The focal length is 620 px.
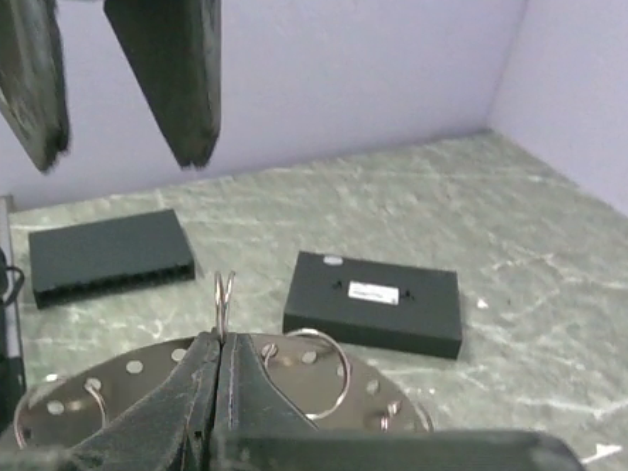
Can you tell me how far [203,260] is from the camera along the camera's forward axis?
0.65m

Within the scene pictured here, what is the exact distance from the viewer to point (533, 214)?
777 millimetres

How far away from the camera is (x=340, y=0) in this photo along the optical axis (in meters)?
0.77

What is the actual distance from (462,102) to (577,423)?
1.847 ft

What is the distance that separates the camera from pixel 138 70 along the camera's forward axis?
15.8 centimetres

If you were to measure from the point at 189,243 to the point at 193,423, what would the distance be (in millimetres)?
602

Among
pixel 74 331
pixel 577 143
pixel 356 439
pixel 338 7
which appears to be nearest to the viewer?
pixel 356 439

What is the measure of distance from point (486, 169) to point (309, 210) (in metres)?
0.27

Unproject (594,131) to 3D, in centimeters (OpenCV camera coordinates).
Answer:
(35.1, -13.0, 82.2)

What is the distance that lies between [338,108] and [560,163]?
312mm

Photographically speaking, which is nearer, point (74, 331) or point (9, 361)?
point (9, 361)

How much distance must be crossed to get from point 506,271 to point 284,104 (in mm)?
351

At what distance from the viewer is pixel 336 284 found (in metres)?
0.59

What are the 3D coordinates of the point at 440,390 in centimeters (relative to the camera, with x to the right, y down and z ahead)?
(10.6, 13.2, 52.8)

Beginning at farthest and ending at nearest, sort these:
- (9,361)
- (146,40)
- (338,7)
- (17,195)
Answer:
(338,7)
(17,195)
(9,361)
(146,40)

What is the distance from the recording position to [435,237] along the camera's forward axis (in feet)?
2.37

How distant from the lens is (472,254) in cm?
69.8

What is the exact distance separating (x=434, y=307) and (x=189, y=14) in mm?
478

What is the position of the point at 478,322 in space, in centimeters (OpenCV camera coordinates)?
(15.6, 8.4, 60.5)

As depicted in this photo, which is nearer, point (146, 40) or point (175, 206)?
point (146, 40)

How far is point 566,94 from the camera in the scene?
33.60 inches

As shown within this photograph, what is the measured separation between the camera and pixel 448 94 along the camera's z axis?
0.93 m

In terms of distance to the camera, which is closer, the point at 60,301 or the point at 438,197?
the point at 60,301
